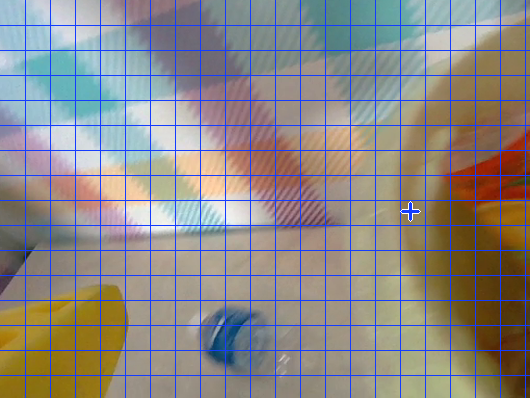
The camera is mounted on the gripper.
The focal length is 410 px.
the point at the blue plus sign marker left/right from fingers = Right: 0.04 m.
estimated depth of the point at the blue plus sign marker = 0.19 m.
